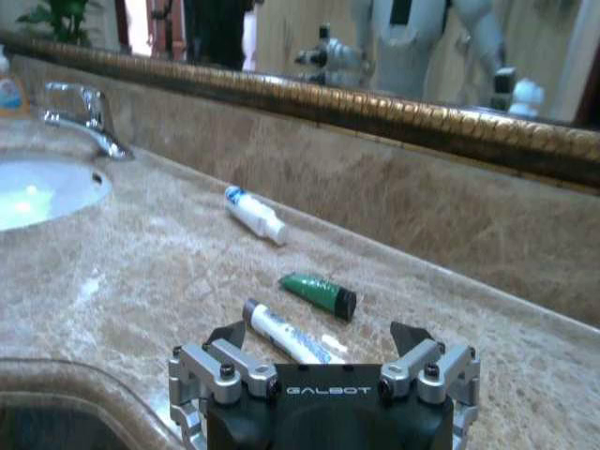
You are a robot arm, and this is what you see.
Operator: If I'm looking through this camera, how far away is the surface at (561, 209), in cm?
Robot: 35.9 cm
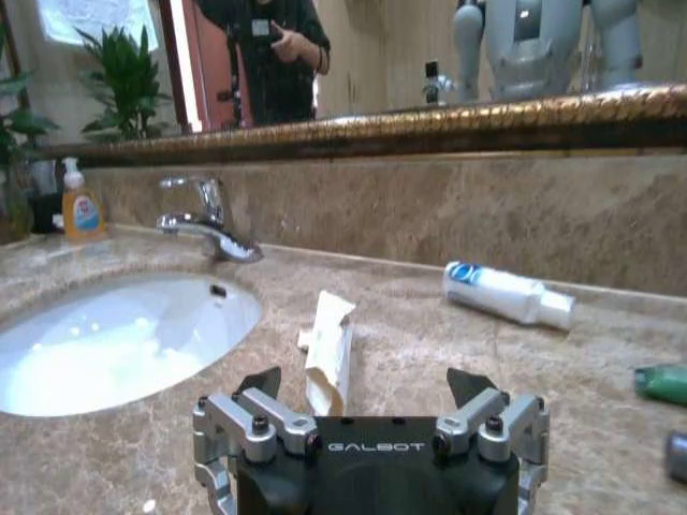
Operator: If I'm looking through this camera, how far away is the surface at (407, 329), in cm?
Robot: 38.5 cm
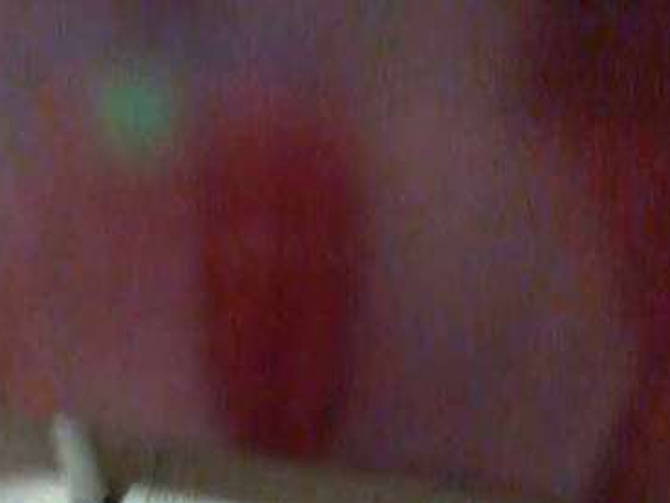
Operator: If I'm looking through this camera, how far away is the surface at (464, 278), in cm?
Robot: 46.8 cm
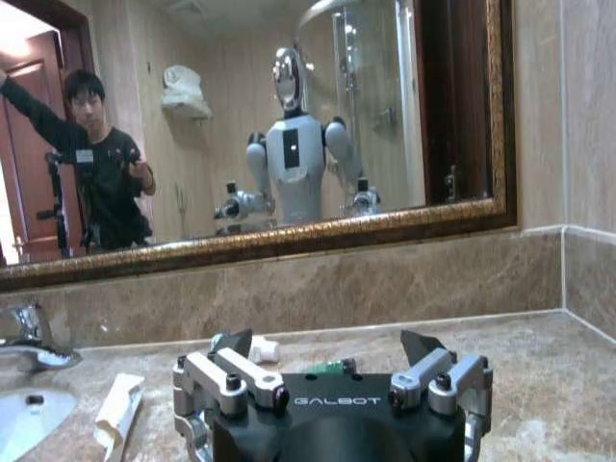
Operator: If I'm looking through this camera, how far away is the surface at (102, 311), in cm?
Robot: 73.6 cm
